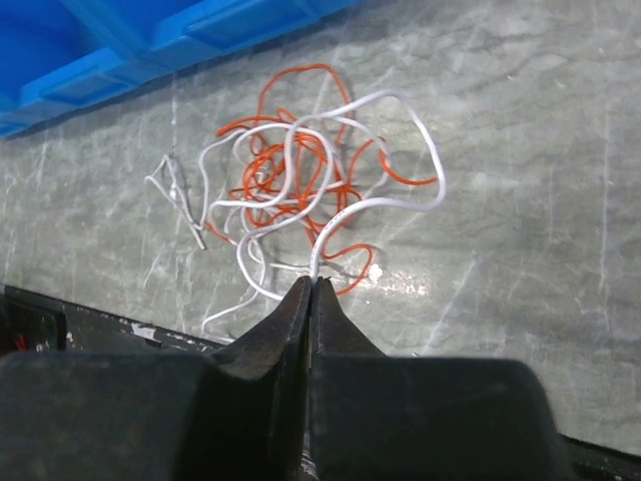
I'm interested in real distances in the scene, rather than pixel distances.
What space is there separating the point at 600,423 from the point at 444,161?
0.508ft

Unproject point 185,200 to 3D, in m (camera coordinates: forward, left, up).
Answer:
(0.309, 0.113, 0.029)

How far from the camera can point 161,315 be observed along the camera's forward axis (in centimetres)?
33.3

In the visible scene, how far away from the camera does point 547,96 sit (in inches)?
7.61

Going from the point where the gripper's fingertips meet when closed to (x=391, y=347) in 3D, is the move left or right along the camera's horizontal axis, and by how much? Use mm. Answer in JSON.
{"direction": "right", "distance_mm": 43}

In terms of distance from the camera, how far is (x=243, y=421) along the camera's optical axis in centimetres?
5.2

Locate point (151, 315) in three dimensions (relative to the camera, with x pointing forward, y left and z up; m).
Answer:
(0.339, 0.154, -0.067)

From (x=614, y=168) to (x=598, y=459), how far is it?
144 millimetres

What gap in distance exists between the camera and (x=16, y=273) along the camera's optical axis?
437 mm

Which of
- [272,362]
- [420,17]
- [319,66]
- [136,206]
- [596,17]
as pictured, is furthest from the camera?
[136,206]

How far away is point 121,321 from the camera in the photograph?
1.173ft

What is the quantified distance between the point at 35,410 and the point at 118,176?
358mm

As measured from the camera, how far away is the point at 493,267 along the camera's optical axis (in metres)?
0.211

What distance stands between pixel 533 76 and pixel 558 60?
0.012 metres

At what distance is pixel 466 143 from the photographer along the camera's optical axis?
21.2 centimetres

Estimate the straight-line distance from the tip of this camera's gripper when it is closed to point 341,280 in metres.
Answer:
0.105

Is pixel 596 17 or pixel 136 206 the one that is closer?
pixel 596 17

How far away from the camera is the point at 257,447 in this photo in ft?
0.199

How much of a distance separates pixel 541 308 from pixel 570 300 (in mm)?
14

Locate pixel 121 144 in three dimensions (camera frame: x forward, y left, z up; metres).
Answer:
(0.338, 0.179, 0.081)

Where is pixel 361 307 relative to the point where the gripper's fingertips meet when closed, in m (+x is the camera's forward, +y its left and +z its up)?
(0.099, -0.026, -0.025)

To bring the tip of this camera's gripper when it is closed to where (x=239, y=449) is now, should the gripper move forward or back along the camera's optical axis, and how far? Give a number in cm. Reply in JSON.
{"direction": "back", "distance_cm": 9.4}

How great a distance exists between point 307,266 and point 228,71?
0.490 ft

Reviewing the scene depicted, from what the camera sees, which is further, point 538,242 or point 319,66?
point 319,66

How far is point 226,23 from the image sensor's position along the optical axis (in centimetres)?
21.9

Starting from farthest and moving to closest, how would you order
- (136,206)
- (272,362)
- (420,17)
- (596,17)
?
(136,206) > (420,17) > (596,17) > (272,362)

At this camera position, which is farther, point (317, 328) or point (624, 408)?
point (624, 408)
